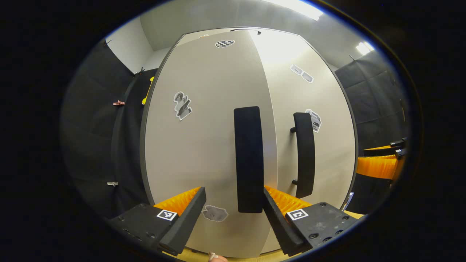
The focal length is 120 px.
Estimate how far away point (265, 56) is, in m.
0.230
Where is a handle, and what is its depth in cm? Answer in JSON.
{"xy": [248, 128], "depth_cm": 12.1}
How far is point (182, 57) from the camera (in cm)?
23.4
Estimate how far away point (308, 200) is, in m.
0.158
